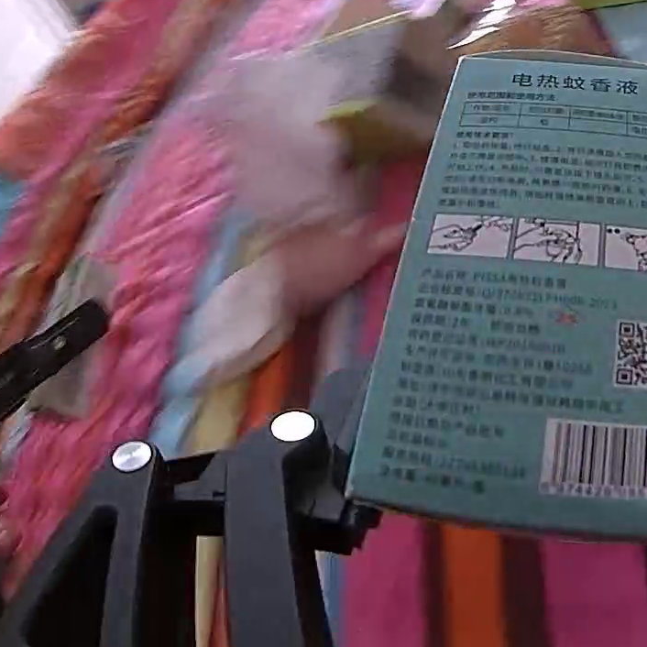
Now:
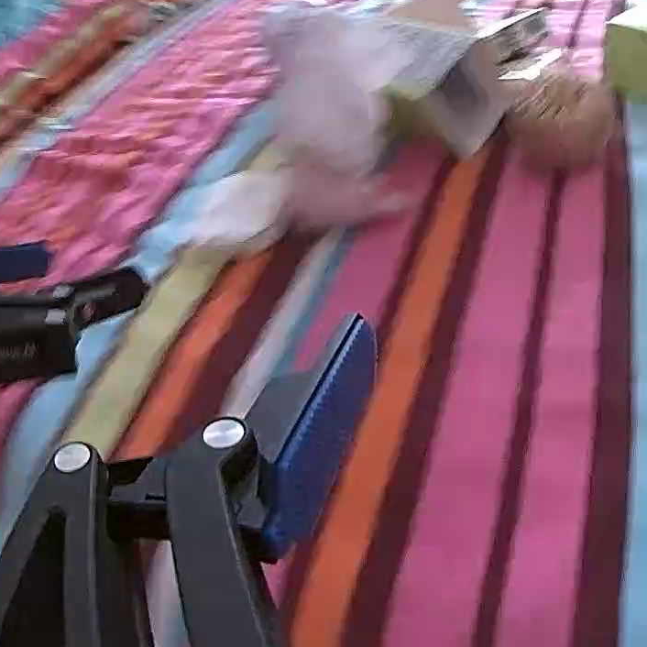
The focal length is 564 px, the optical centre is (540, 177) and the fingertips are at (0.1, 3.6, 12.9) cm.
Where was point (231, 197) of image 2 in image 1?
[230, 304]
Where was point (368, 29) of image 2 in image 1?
[293, 62]
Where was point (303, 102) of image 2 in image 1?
[258, 166]
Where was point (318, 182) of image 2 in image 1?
[305, 248]
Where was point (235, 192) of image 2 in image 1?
[232, 298]
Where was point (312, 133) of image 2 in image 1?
[277, 196]
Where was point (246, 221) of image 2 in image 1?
[252, 324]
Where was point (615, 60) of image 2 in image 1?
out of view
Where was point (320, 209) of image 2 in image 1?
[318, 278]
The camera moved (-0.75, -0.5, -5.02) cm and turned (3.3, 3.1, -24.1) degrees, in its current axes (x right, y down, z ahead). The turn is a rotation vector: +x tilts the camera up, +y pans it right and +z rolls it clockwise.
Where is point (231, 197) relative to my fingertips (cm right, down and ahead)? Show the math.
Same point in image 1: (230, 304)
Lens distortion: too large to triangulate
Depth ~ 27.9 cm
Right of the camera ~ -17.1 cm
Down from the camera ~ 1.1 cm
Offset = (right, down, depth) - fingertips = (-17.1, 1.1, 27.9) - (0.1, 3.6, 12.9) = (-17.2, -2.5, 15.0) cm
Is that point where the fingertips would close? no
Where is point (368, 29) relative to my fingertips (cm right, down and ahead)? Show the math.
Same point in image 1: (293, 62)
Lens distortion: too large to triangulate
Depth ~ 26.2 cm
Right of the camera ~ -8.4 cm
Down from the camera ~ -7.3 cm
Offset = (right, down, depth) - fingertips = (-8.4, -7.3, 26.2) - (0.1, 3.6, 12.9) = (-8.5, -10.9, 13.3) cm
Is that point where the fingertips would close? no
